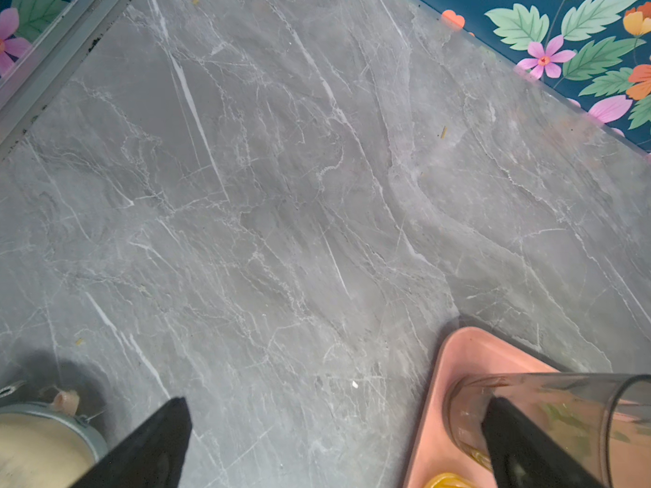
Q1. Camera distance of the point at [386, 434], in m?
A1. Depth: 0.253 meters.

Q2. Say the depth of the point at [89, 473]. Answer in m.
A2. Approximately 0.071 meters.

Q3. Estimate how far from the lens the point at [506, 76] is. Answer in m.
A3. 0.389 meters, roughly.

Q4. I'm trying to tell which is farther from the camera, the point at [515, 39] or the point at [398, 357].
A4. The point at [515, 39] is more distant.

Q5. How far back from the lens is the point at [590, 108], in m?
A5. It's roughly 0.414 meters from the lens.

